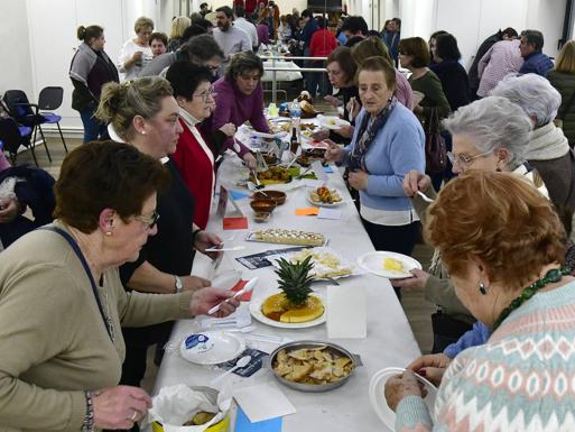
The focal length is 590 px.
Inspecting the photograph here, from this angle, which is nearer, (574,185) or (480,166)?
(480,166)

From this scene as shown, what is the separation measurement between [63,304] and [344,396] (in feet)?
2.46

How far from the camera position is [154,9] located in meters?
10.2

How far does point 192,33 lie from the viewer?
6393 mm

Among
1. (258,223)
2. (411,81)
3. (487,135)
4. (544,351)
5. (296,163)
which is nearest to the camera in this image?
(544,351)

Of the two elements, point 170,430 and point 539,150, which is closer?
point 170,430

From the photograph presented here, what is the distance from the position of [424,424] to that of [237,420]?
1.62ft

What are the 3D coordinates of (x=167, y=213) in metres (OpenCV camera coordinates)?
(-0.44, -0.01, 2.14)

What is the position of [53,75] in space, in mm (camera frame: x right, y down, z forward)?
(-3277, -1960, 8205)

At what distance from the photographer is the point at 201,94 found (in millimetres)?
2720

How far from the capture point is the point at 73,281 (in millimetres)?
1274

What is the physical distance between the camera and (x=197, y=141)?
2665 millimetres

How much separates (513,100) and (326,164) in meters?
1.78

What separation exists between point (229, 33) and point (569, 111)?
4.08 metres

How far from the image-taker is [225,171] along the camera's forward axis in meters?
3.45

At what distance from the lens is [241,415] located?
1485 millimetres

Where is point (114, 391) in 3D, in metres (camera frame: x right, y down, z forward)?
(-0.40, 0.41, 1.36)

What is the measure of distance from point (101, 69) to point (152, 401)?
18.8 feet

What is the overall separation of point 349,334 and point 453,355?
323 millimetres

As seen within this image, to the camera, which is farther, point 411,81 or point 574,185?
point 411,81

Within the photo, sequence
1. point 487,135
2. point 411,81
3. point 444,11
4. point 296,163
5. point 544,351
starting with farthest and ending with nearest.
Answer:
point 444,11 > point 411,81 > point 296,163 > point 487,135 > point 544,351

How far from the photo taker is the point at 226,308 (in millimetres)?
1881

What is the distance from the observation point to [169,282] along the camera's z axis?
79.7 inches
